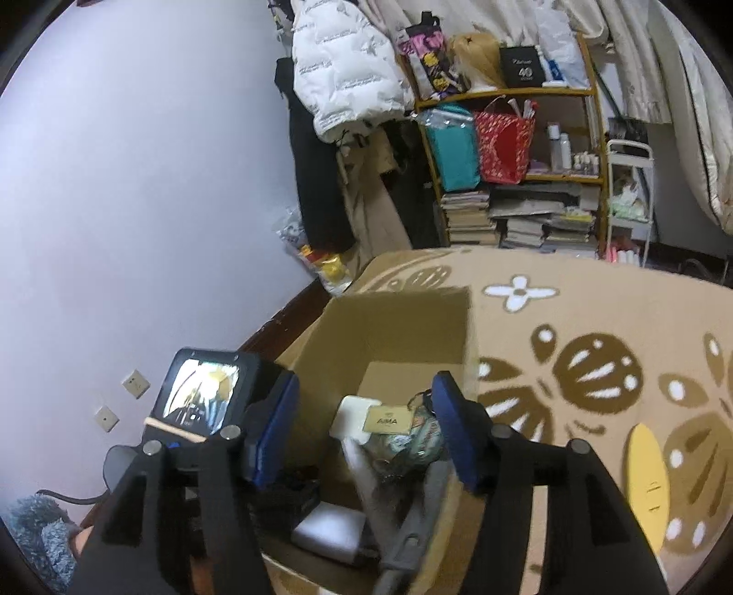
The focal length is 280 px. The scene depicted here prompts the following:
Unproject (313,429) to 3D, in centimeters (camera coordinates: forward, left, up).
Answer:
(24.9, 5.0, -12.1)

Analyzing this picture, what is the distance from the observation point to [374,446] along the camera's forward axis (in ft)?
0.776

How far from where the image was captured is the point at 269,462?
6.9cm

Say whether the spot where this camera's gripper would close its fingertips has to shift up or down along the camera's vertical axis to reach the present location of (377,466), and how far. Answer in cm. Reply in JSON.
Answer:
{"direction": "down", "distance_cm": 10.4}

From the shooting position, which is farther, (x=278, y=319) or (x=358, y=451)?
(x=278, y=319)

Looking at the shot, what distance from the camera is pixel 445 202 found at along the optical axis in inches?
40.23

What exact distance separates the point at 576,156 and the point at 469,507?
1.158m

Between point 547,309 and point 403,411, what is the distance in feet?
0.787

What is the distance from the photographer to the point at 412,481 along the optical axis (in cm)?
20.5

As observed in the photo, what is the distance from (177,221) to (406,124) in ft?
3.247

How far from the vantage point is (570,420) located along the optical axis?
20.4 cm

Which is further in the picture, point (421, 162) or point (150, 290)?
point (421, 162)

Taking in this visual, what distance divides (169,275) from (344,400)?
2.969 feet

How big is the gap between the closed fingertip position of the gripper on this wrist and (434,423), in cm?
13.8

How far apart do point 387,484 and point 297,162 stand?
1.079 meters

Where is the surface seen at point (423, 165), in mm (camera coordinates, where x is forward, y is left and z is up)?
(1081, -241, 586)

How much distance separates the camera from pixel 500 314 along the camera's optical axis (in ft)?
1.142

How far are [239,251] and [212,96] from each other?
682mm

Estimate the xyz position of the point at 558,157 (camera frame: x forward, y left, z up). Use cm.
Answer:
(77.3, -72.1, 55.0)

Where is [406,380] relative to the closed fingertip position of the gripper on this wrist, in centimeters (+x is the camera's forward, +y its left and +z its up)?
(18.0, -4.4, -5.1)

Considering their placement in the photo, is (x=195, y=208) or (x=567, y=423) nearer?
(x=567, y=423)

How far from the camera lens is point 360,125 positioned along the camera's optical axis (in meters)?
0.832

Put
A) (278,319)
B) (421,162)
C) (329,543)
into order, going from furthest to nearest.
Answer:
(278,319) → (421,162) → (329,543)

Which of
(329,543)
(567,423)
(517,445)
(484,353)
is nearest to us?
(517,445)

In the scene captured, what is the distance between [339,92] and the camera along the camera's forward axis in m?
0.642

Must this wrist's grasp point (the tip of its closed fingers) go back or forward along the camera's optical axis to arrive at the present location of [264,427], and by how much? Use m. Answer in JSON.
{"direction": "back", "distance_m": 0.053}

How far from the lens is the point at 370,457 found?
22.3 centimetres
